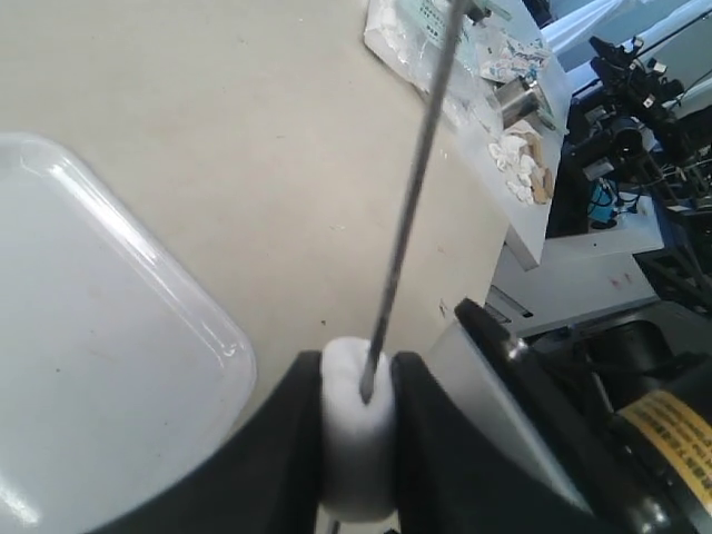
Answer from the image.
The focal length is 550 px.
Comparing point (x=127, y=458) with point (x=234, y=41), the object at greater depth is point (x=234, y=41).
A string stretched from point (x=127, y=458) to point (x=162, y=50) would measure 29.9 cm.
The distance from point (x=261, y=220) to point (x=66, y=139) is 14.3 cm.
